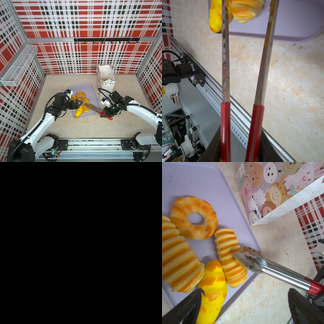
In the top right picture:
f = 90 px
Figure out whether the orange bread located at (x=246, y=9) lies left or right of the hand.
right

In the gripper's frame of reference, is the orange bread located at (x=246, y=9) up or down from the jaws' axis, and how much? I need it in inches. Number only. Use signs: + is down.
-4.6

